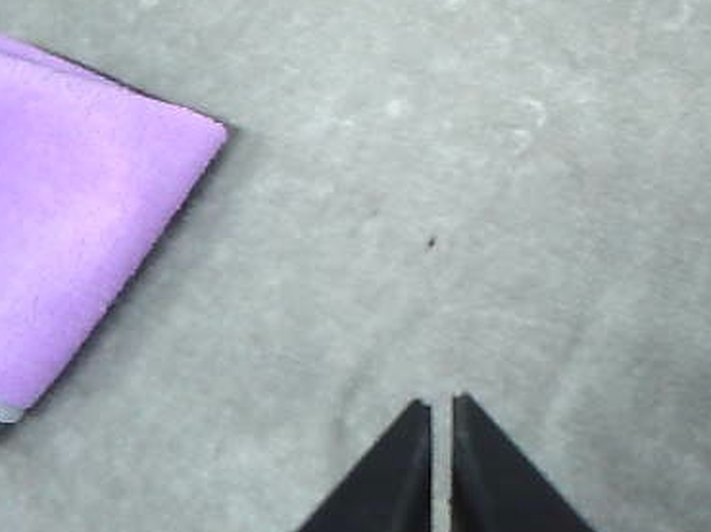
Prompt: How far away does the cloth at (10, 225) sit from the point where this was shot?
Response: Roughly 0.323 metres

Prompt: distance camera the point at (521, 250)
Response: Roughly 0.273 metres

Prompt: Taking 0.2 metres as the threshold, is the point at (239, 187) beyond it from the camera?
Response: Yep

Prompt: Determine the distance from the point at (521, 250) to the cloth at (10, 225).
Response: Roughly 0.182 metres

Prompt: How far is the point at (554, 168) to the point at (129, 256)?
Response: Roughly 0.146 metres

